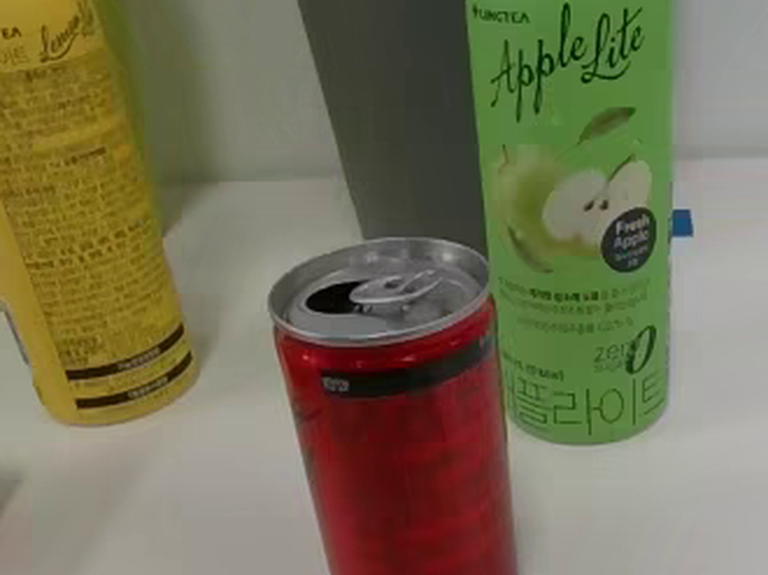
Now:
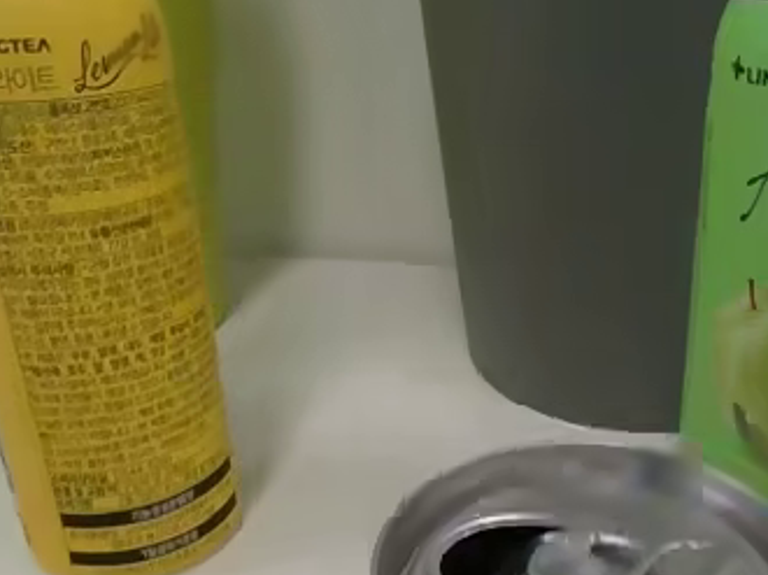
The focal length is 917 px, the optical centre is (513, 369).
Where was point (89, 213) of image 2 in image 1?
[61, 147]
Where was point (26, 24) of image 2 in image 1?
[1, 18]
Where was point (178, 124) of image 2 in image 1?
[113, 78]
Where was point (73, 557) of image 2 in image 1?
[78, 403]
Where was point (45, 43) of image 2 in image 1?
[16, 30]
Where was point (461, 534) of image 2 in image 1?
[319, 288]
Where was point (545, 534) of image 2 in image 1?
[361, 284]
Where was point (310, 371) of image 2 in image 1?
[237, 268]
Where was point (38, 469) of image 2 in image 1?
[45, 339]
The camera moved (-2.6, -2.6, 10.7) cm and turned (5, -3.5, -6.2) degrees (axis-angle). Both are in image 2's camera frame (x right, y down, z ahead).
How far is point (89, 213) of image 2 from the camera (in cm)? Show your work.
In image 1: (61, 147)
Lens distortion: small
Corrected for the turn = (61, 147) rotated by (-5, 3.5, 6.2) degrees = (157, 193)
Disparity in x = 157 - 89 = 68 px
Pixels from centre = 157 - 513 = -356 px
Depth = (focal length * move right - pixels from centre * move ahead) / disparity = (917 * (-2.6) - (-356) * 10.7) / 68 = (-2384.2 - (-3809.2)) / 68 = 1425 / 68 = 21.0 cm
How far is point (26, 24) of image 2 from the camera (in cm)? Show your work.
In image 1: (1, 18)
Lens distortion: small
Corrected for the turn = (1, 18) rotated by (-5, 3.5, 6.2) degrees = (120, 69)
Disparity in x = 120 - 26 = 94 px
Pixels from centre = 120 - 513 = -393 px
Depth = (focal length * move right - pixels from centre * move ahead) / disparity = (917 * (-2.6) - (-393) * 10.7) / 94 = (-2384.2 - (-4205.1)) / 94 = 1820.9 / 94 = 19.4 cm
